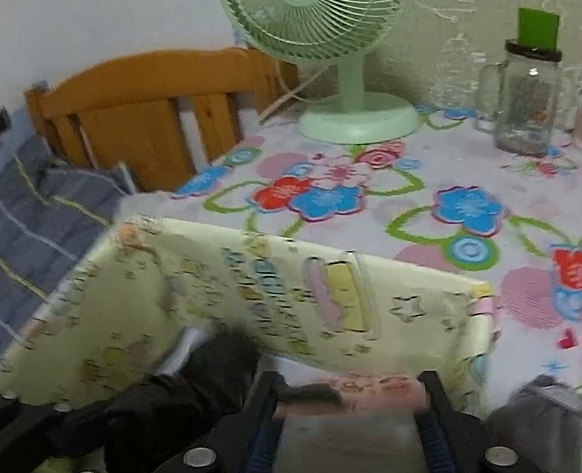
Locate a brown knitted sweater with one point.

Brown knitted sweater not found

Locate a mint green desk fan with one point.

(318, 2)

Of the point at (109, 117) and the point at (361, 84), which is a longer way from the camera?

The point at (109, 117)

